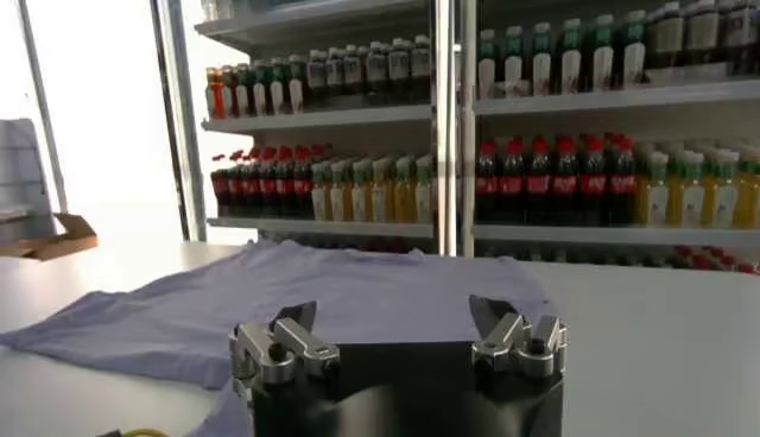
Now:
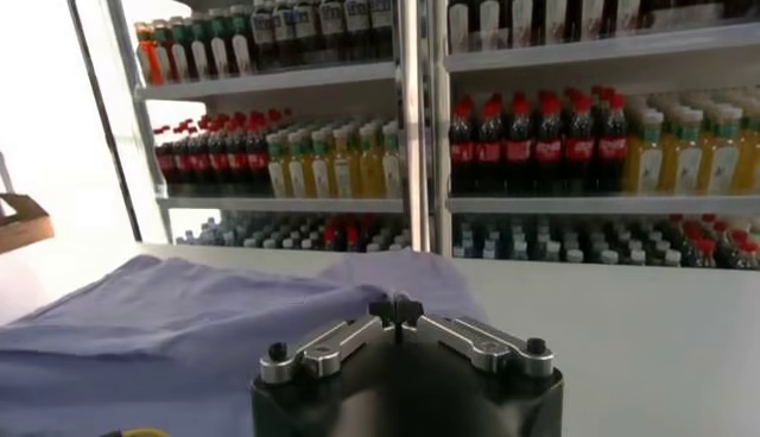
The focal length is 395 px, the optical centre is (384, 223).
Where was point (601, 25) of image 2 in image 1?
[610, 79]
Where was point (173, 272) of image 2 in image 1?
[250, 263]
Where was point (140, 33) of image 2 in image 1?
[209, 76]
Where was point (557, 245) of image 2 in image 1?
hidden
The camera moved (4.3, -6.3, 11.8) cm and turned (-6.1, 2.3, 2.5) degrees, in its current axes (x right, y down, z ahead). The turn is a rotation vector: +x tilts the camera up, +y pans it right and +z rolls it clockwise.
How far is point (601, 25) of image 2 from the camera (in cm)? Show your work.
Same point in image 1: (610, 79)
Lens distortion: small
With the camera's turn undone = (610, 79) rotated by (6.1, -2.3, -2.5) degrees = (592, 23)
Shift in x = 592 − 601 = -9 px, too small to triangulate
Depth ≈ 88.7 cm
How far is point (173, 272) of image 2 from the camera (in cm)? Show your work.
Same point in image 1: (250, 263)
Lens distortion: small
With the camera's turn undone = (250, 263) rotated by (6.1, -2.3, -2.5) degrees = (234, 227)
Shift in x = 234 − 173 = 61 px
Pixels from centre = 234 − 384 = -150 px
Depth = (focal length × move right − pixels from centre × move ahead) ÷ shift = (395 × 4.3 − (-150) × 11.8) ÷ 61 = (1698.5 − (-1770)) ÷ 61 = 3468.5 ÷ 61 = 56.9 cm
